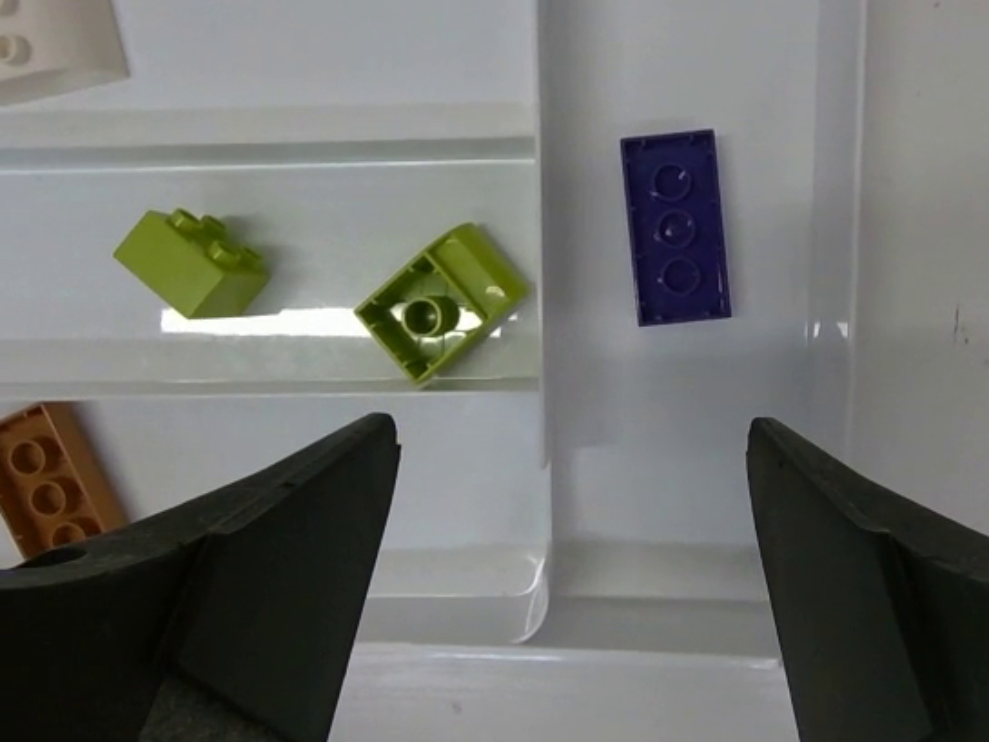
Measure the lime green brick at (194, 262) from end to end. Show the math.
Actual span ≈ 4.2 cm
Endpoints: (142, 218), (246, 307)
Span in the image = √((246 - 142)² + (307 - 218)²) = 137 px
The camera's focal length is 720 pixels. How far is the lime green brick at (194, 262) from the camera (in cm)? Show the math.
Depth = focal length × actual span / span in the image = 720 × 4.2 / 137 = 22.1 cm
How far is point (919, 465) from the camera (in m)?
0.257
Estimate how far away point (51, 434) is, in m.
0.249
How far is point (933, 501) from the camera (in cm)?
25.8
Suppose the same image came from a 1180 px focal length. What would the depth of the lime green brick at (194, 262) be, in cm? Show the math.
Depth = focal length × actual span / span in the image = 1180 × 4.2 / 137 = 36.2 cm
